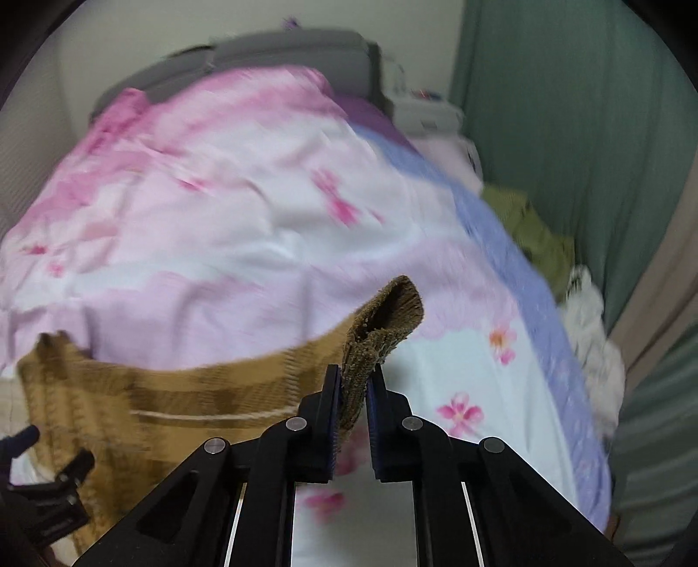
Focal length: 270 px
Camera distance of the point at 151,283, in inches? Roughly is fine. 9 inches
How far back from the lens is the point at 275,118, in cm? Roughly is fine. 43 centimeters
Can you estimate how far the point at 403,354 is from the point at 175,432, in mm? 264 millimeters
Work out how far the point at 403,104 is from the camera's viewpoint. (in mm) 1334 millimeters
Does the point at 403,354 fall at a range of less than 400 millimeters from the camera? yes
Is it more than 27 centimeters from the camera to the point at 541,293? yes
